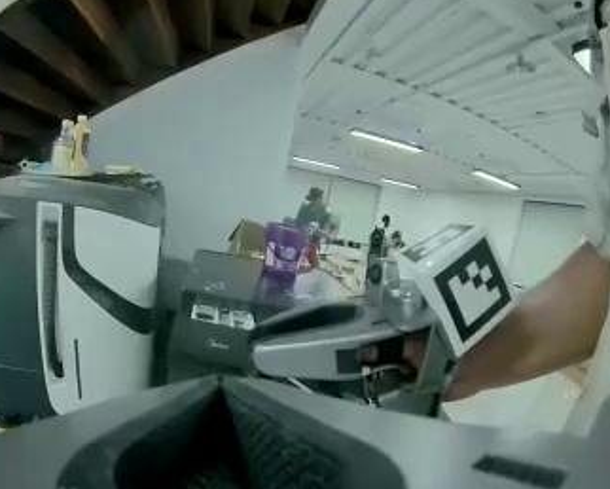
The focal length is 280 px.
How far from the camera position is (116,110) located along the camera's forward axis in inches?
63.51

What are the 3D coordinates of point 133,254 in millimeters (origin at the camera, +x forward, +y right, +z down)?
(780, -527, 37)

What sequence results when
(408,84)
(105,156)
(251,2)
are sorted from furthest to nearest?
1. (408,84)
2. (105,156)
3. (251,2)

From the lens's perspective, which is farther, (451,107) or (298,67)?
(451,107)

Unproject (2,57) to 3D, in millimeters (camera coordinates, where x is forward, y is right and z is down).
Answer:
(675, -1310, -895)

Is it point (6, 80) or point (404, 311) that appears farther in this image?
point (6, 80)

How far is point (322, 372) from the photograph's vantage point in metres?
0.20

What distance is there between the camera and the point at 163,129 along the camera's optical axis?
5.879ft

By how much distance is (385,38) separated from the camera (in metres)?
2.26

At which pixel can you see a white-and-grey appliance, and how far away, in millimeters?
[74,298], 659 millimeters

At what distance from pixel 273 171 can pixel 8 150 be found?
191.4cm

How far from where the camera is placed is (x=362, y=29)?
2.16 metres

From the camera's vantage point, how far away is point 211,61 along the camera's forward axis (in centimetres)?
183.9

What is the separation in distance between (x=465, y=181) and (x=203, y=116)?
4937 mm

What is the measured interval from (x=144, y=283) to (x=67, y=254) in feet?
0.91

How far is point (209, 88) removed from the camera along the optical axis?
1.88 meters

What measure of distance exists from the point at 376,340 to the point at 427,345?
0.04 meters

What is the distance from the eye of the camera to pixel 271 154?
2.21 metres
